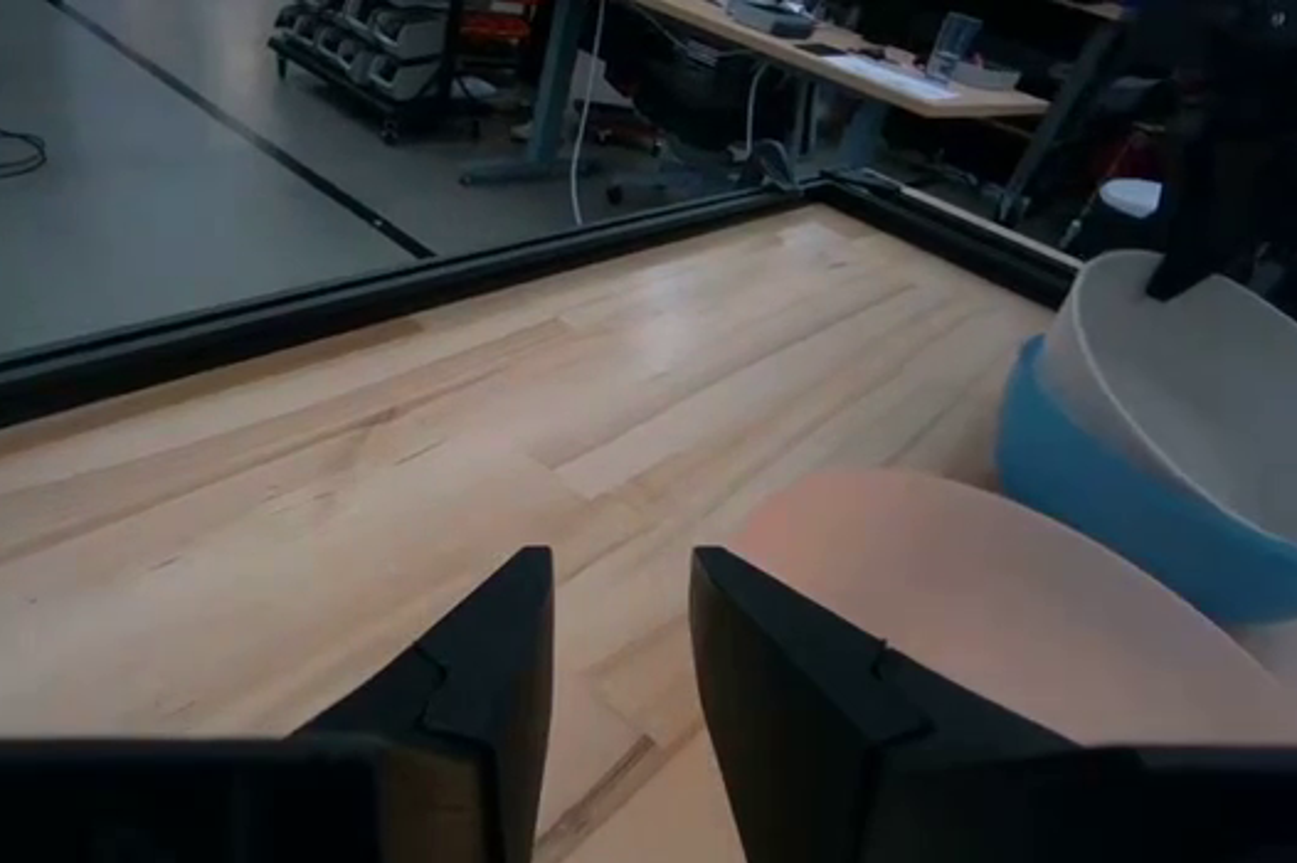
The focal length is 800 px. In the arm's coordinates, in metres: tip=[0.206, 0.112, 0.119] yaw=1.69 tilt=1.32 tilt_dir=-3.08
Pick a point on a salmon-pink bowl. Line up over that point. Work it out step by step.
Salmon-pink bowl: at (972, 615)
Where the gripper would land: below the image
Gap right in the image: about 0.177 m
Gap up in the image: about 0.133 m
Image right, in the arm's axes = (cos(yaw), sin(yaw)) = (cos(1.69), sin(1.69)) = (-0.119, 0.993)
Image up, in the arm's axes = (-sin(yaw), cos(yaw)) = (-0.993, -0.119)
Move = gap right * image right + gap up * image up = 0.177 * (-0.119, 0.993) + 0.133 * (-0.993, -0.119) = (-0.153, 0.160) m
New position = tip + move = (0.206, 0.112) + (-0.153, 0.160) = (0.053, 0.272) m
Distance to move = sqrt((-0.153)^2 + 0.160^2) = 0.221 m
Already lined up (within 0.02 m)? 0.221 >= 0.02, so no
